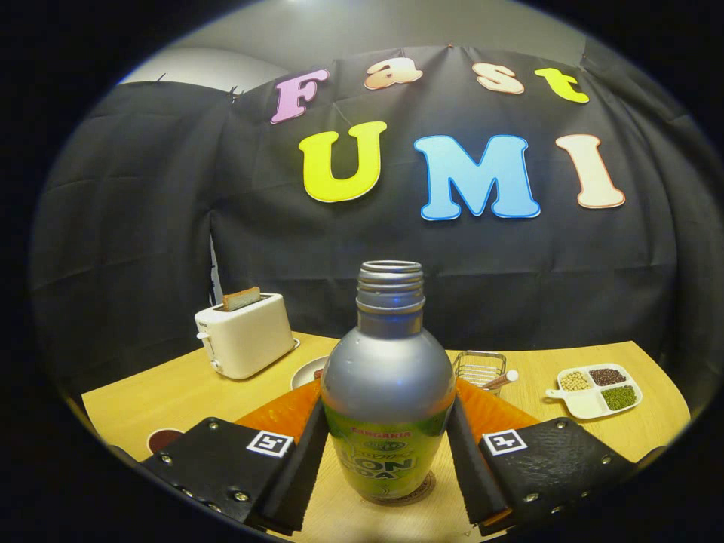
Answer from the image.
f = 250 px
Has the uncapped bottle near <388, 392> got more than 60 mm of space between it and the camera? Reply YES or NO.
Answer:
YES
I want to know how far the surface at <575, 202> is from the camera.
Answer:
455 mm
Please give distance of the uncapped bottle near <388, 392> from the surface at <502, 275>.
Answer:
598 mm
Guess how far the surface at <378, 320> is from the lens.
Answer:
95 mm
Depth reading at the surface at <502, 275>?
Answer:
565 mm
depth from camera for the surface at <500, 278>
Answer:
568 mm
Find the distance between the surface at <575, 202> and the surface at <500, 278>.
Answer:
339 mm
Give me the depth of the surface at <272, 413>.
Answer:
93 mm
